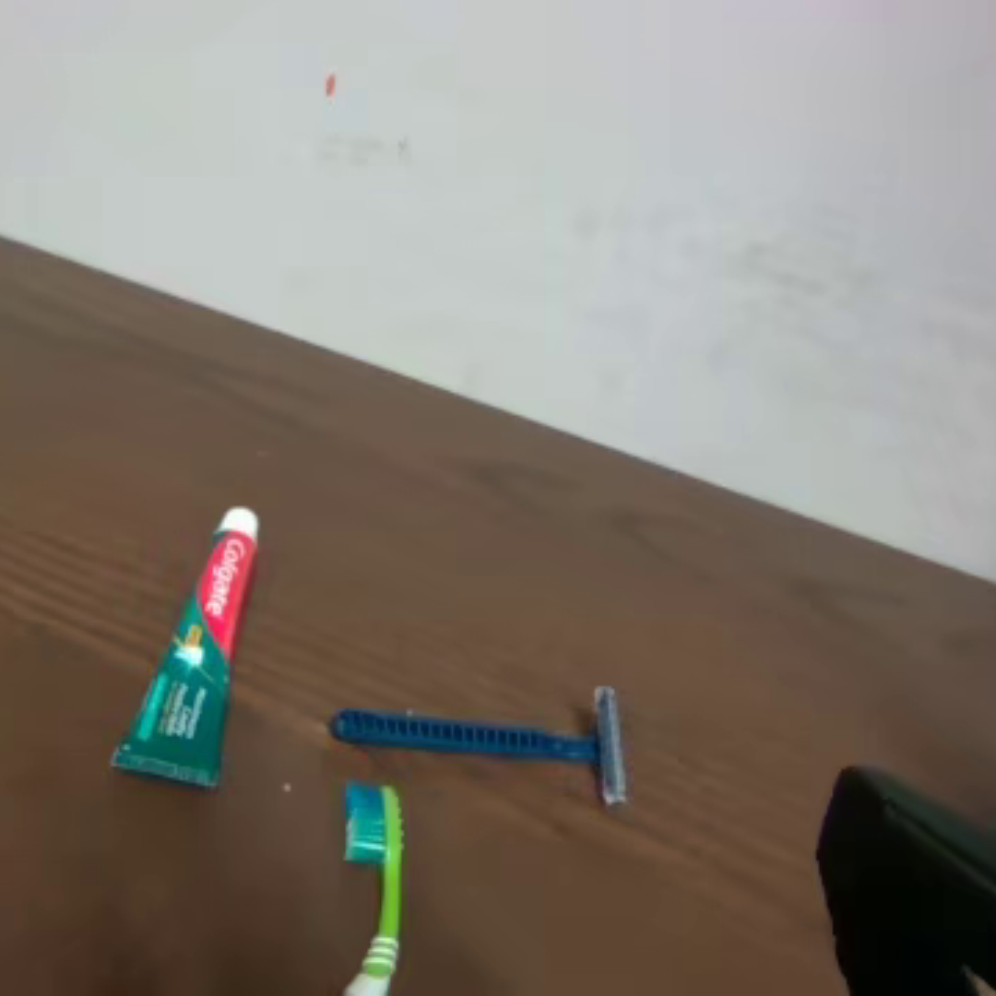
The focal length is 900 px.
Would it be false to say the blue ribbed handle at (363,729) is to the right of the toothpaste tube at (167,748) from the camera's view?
no

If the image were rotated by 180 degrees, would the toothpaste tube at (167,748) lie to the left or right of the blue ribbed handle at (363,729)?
right

